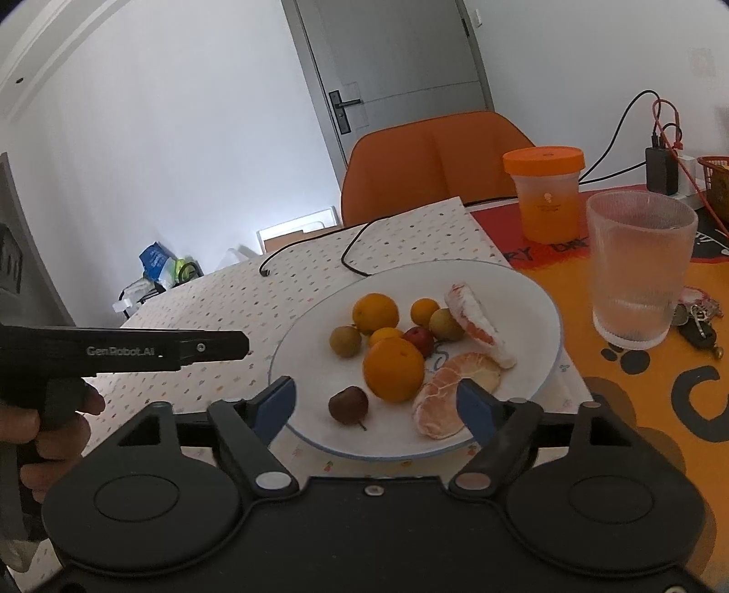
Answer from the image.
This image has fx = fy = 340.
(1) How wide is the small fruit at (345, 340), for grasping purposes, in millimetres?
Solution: 24
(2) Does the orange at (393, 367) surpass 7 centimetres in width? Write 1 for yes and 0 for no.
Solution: 0
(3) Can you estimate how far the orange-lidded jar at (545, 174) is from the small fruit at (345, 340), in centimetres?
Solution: 27.0
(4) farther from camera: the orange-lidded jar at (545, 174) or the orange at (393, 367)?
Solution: orange-lidded jar
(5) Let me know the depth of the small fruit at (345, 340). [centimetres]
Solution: 25.7
